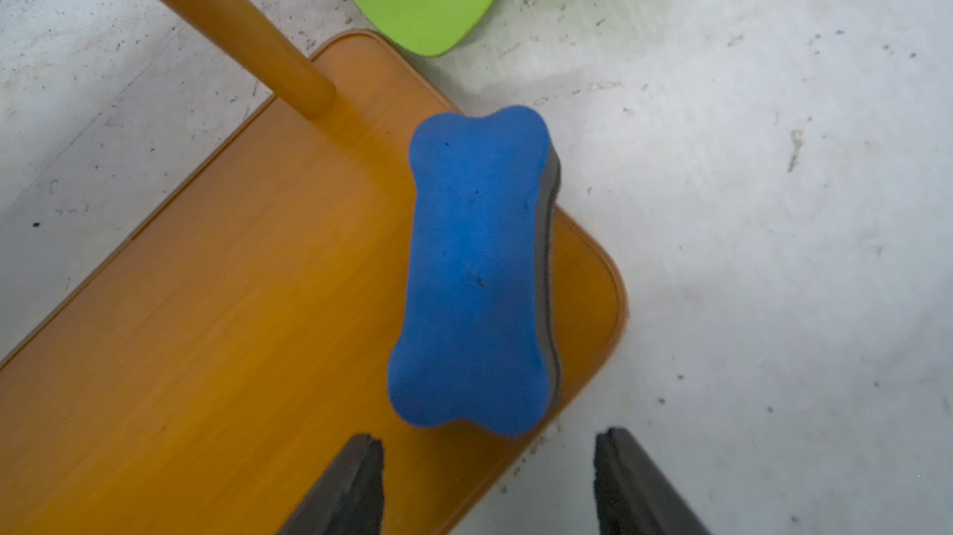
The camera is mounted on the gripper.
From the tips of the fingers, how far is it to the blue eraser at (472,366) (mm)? around 18 mm
